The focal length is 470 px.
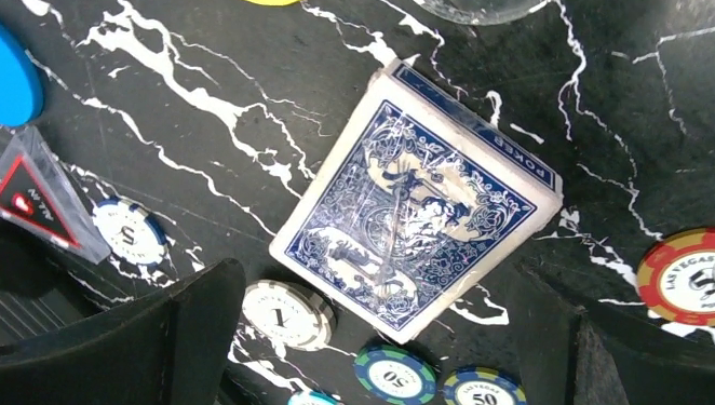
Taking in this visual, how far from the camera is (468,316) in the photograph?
7.55 inches

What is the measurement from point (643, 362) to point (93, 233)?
252 millimetres

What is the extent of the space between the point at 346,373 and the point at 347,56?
16.5cm

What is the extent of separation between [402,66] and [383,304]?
0.088 m

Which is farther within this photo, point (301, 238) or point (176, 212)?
point (176, 212)

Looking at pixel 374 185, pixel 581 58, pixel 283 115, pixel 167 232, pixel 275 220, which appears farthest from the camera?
pixel 167 232

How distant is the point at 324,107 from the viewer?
0.163 m

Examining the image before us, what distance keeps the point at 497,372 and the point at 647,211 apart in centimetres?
10.1

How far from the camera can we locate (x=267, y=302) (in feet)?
0.711

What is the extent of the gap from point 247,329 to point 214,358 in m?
0.130

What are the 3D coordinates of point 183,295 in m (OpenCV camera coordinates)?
(-0.040, 0.022, 0.112)

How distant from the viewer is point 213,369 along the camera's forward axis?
4.95 inches

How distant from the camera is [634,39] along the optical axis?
11.8 centimetres

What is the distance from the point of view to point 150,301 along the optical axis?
10.7 cm

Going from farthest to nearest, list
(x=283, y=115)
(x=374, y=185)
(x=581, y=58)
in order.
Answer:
(x=283, y=115)
(x=374, y=185)
(x=581, y=58)

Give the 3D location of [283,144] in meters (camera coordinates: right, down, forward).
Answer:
(-0.027, -0.022, 0.177)

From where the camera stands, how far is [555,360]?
0.097 m

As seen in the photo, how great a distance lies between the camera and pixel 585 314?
0.090 metres

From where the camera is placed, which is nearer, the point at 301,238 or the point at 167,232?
the point at 301,238

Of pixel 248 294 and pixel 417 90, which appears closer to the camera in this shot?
pixel 417 90

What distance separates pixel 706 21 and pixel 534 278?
7.7 cm

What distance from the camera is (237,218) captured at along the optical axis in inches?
8.19

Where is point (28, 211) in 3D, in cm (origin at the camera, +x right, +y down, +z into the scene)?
(-16.3, 0.4, 24.5)
